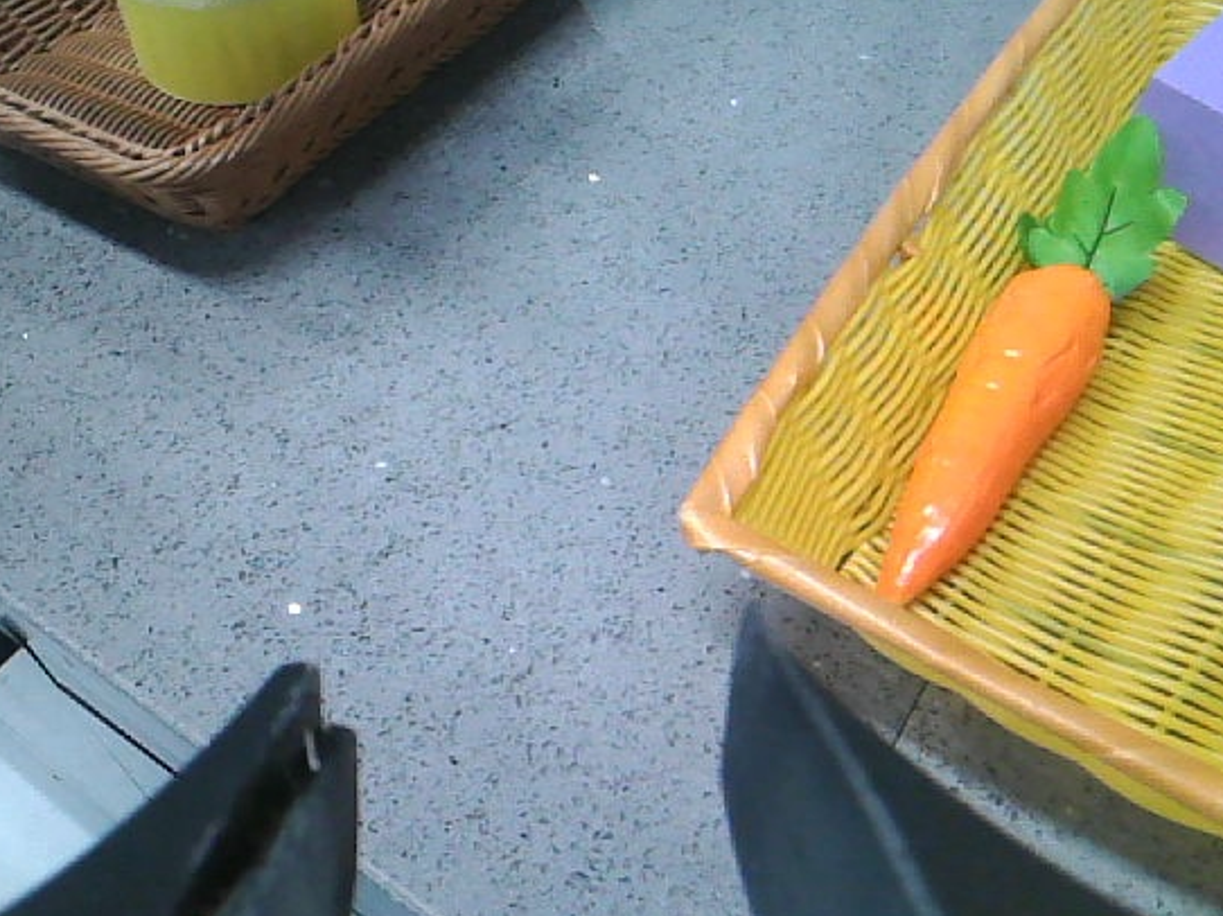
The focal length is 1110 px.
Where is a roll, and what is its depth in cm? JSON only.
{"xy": [233, 1], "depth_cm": 48.2}
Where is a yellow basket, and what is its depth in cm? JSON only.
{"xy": [1086, 626], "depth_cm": 33.1}
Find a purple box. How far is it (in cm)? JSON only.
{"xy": [1190, 98], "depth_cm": 37.9}
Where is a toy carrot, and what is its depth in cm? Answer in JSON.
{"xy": [1030, 357], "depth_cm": 35.4}
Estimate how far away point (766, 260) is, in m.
0.451
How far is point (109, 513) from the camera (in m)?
0.391
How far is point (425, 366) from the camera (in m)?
0.426
